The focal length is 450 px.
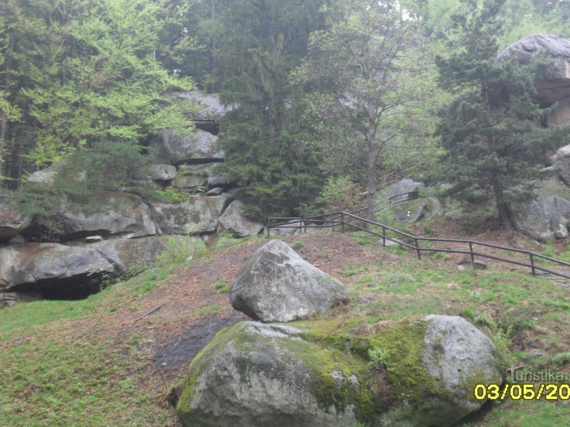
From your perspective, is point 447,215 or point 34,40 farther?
point 34,40

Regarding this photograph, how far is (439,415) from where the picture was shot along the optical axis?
716 centimetres

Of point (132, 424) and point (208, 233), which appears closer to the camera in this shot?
point (132, 424)

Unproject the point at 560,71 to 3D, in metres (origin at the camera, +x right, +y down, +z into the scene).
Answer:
(12.72, -6.55, 21.27)

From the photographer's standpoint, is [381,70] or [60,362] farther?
[381,70]

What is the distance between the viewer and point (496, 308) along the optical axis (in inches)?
403

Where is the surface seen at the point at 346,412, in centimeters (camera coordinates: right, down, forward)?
(96, 310, 707)

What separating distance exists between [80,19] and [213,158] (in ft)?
40.7

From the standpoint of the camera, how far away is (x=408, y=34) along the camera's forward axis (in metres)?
21.1

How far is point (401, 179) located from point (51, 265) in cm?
1853

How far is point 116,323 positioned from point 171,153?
17250 millimetres

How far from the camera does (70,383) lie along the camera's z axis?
31.2ft

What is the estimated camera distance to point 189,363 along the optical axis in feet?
32.3

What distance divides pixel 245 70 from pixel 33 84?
12728 mm

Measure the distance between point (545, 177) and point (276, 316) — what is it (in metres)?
12.9

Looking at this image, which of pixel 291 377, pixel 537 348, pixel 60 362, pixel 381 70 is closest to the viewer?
pixel 291 377

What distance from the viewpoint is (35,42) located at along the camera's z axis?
26388 mm

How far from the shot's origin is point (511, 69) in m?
18.1

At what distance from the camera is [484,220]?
19.1 metres

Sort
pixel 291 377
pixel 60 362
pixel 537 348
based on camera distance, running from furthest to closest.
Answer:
pixel 60 362 > pixel 537 348 > pixel 291 377

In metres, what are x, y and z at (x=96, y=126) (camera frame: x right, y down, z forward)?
(-11.07, -5.10, 26.39)

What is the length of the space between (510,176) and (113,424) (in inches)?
619

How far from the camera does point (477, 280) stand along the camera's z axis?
1273cm
